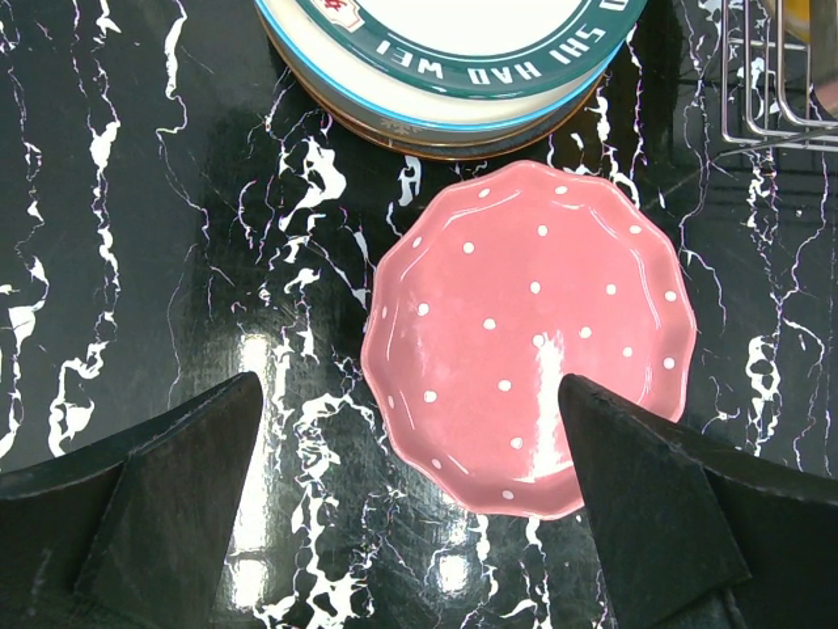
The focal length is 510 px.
In the pointing direction, the distance still to close between the jaws and the green-rimmed white plate @ [464, 49] is 18 cm.
Distance from the fingertips to the dish rack @ [764, 66]: 36 cm.
Only counting the approach direction, the pink dotted plate @ [530, 275] is forward of the fingertip plane by 13 cm.
